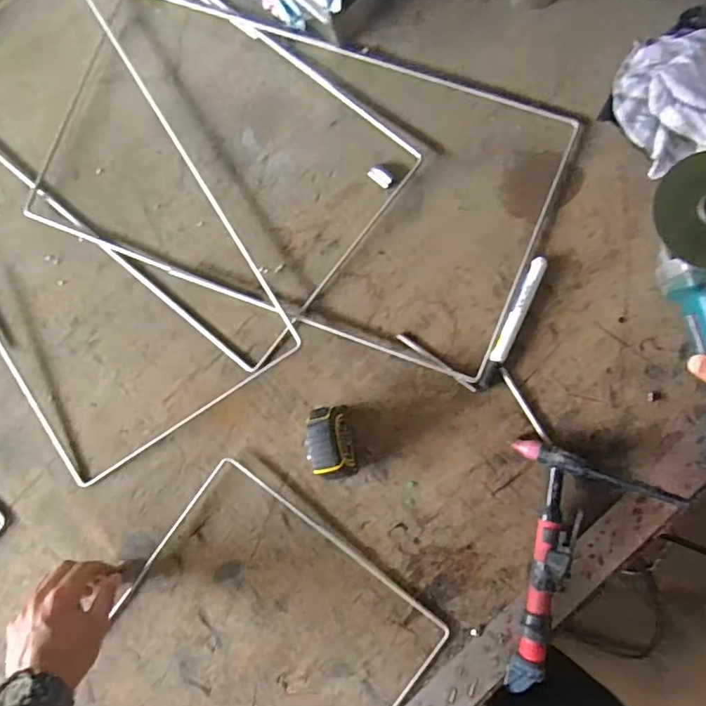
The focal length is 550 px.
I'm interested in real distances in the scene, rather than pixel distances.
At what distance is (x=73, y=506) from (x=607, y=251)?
63.8 centimetres

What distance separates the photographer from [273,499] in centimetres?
58.5

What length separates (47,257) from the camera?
0.66m

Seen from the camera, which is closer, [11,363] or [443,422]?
[443,422]

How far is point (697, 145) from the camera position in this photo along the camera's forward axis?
1.803 feet

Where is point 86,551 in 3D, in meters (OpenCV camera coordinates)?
(-0.291, 0.219, 0.605)

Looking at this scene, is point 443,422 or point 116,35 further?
point 116,35

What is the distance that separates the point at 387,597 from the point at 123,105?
631 millimetres

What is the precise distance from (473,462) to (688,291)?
258 millimetres

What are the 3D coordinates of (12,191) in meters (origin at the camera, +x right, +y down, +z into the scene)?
(-0.407, -0.192, 0.688)

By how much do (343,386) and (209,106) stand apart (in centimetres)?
36.4

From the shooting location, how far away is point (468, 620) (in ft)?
1.79

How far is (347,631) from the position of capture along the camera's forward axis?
55.9 centimetres

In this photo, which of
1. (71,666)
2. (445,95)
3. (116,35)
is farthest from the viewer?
(116,35)

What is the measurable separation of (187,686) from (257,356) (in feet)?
1.19

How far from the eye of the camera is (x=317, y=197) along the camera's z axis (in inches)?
24.63

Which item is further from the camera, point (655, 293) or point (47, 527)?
point (47, 527)

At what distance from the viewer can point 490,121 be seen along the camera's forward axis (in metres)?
0.60

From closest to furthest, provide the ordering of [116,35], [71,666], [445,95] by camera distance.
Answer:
[71,666] → [445,95] → [116,35]

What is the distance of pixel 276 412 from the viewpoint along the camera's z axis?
597 millimetres

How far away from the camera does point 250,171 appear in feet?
2.11

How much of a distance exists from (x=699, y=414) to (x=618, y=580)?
0.89 m

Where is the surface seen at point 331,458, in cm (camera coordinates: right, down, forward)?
(-1.9, 10.1, 51.8)
